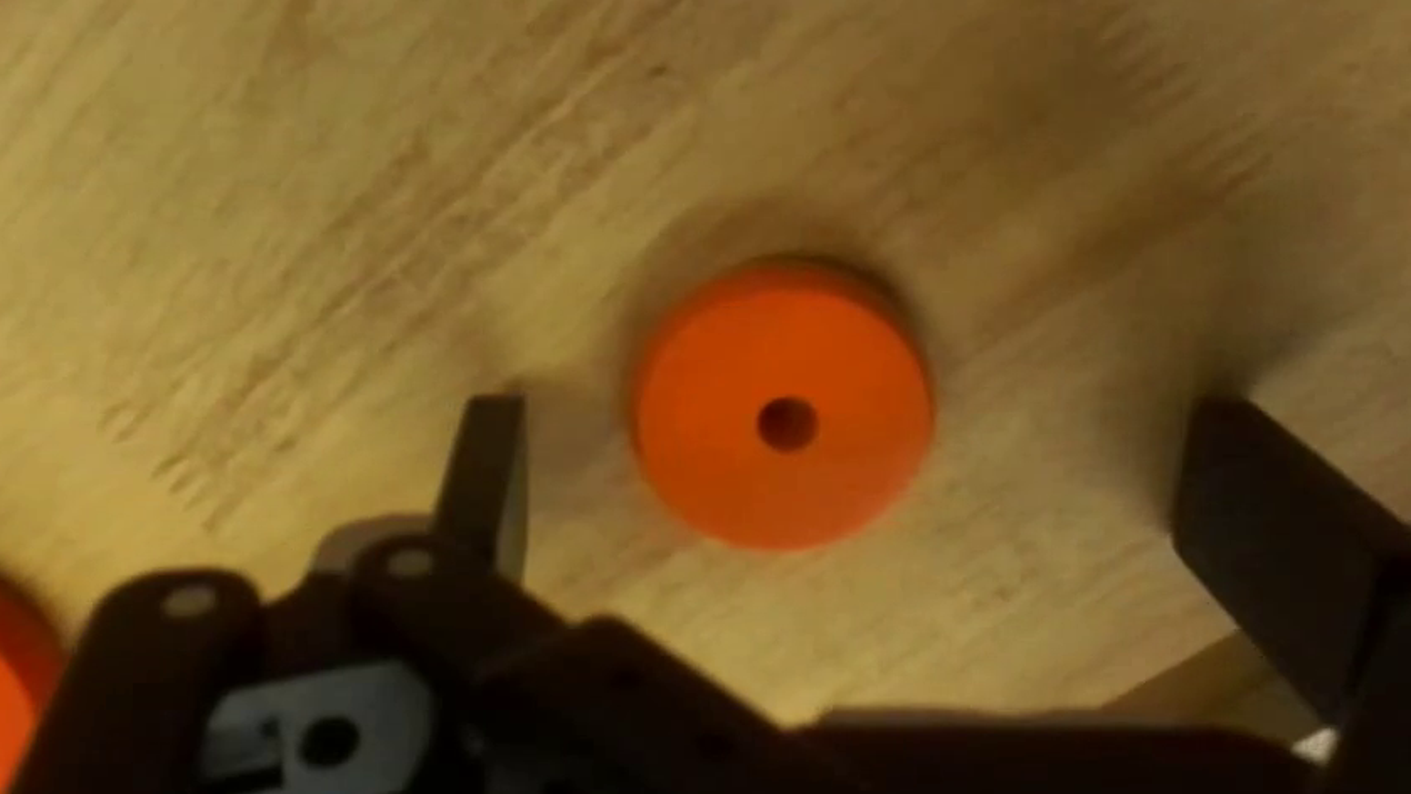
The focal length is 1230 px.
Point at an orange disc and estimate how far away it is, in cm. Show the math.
Pixel: (777, 382)
Edges: (633, 406), (932, 406)
Apparent size = 932 - 633 = 299 px
True size ≈ 3.6 cm
Depth = focal length × true size / apparent size = 1230 × 3.6 / 299 = 14.8 cm
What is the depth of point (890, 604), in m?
0.167
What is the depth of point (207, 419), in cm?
16.3
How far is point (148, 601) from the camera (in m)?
0.106
